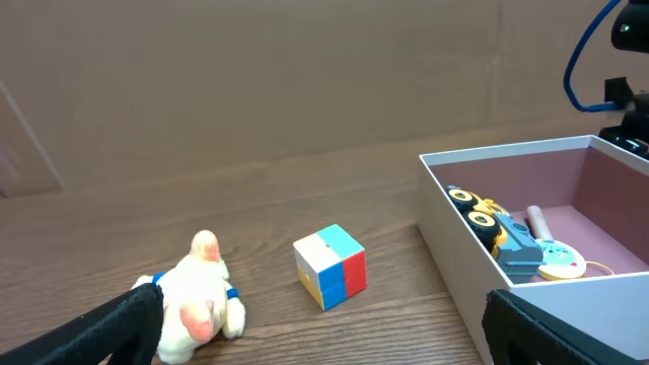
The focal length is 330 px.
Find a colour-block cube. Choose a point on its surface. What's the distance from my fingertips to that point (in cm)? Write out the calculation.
Where the fingertips would meet: at (321, 299), depth ≈ 9.5 cm
Colour-block cube: at (330, 253), depth ≈ 29.1 cm
Ahead = object depth - fingertip depth = 29.1 - 9.5 = 19.6 cm
Right of the fingertips ≈ 0.5 cm
Down from the fingertips ≈ 2.9 cm
Distance = √(ahead² + right² + down²) = √(19.6² + 0.5² + 2.9²) = 19.8 cm
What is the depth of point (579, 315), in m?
0.20
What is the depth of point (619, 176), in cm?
32.1
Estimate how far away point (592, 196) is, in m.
0.36
